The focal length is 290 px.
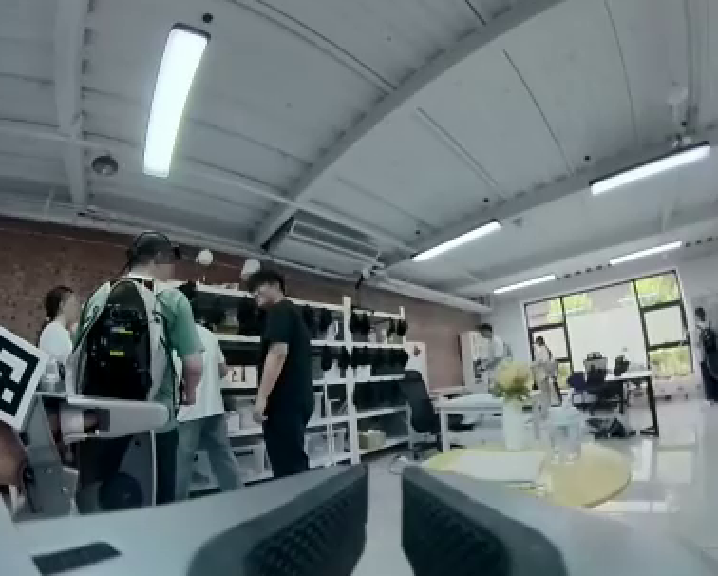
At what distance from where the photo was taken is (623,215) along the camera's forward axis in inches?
120.85

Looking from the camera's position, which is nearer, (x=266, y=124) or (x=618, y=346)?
(x=266, y=124)

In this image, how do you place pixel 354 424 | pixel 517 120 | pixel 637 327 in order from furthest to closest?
pixel 637 327
pixel 354 424
pixel 517 120

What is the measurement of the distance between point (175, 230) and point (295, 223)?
1420mm

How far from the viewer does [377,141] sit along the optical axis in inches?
93.86

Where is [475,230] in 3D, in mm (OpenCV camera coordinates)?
(1312, -672, 3084)

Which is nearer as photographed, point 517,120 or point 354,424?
point 517,120

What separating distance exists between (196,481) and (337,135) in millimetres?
3181

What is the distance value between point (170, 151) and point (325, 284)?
2.703 meters

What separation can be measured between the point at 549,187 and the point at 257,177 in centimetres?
308.7

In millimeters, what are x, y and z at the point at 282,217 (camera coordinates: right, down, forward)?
(-839, -771, 3094)

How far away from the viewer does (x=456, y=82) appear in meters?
1.786

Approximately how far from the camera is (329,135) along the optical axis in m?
2.298

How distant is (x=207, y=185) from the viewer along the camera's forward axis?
2.786 m

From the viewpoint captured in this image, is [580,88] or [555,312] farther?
[555,312]

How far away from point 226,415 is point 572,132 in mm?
3954

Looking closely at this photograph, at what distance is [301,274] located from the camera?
3.970 meters

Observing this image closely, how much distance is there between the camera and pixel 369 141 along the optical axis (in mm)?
2109

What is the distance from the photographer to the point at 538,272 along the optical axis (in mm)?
4584

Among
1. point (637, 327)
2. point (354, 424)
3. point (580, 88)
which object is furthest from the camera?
point (637, 327)

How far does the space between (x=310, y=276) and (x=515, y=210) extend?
2803mm

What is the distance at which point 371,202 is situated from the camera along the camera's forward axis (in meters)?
3.266

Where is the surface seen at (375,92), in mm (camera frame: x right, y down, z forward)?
(91, -1422, 1900)
